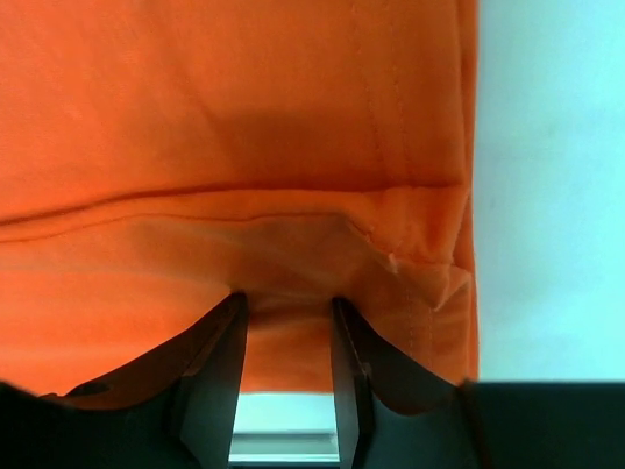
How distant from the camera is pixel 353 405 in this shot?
77mm

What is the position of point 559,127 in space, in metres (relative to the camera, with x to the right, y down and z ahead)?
(0.054, -0.023, 0.101)

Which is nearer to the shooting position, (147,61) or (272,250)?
(147,61)

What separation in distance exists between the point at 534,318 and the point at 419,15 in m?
0.111

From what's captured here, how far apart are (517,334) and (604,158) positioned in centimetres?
7.5

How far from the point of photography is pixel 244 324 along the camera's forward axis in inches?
5.49

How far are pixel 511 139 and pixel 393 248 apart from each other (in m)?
0.037

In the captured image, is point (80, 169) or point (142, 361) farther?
point (80, 169)

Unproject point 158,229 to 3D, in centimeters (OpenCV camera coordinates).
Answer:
(-4.1, -0.1, 12.1)

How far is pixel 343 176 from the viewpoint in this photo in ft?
0.366

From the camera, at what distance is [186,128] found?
10.6 cm

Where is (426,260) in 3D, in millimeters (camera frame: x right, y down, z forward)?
(29, 7, 118)

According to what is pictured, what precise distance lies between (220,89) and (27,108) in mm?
45

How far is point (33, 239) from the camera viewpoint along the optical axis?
0.129m

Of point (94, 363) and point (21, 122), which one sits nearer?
point (21, 122)

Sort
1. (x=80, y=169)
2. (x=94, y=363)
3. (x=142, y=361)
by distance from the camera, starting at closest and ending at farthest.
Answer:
1. (x=142, y=361)
2. (x=80, y=169)
3. (x=94, y=363)

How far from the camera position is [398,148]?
0.344 ft

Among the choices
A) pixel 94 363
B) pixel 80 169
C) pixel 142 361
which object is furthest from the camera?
pixel 94 363

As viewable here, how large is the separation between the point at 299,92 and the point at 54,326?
0.126 m

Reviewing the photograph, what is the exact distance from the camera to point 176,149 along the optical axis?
11.0cm

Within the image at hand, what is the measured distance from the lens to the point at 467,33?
0.087 metres

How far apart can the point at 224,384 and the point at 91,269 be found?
0.200 feet

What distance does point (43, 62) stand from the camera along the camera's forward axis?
3.75 inches
